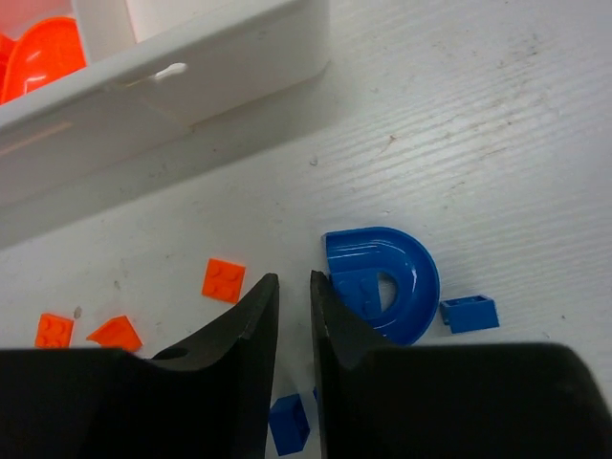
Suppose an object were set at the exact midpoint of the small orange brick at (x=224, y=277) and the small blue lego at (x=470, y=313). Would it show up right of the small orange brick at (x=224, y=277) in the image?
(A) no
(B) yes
B
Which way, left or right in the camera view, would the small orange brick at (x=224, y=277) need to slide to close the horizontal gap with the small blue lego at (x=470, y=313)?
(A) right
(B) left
A
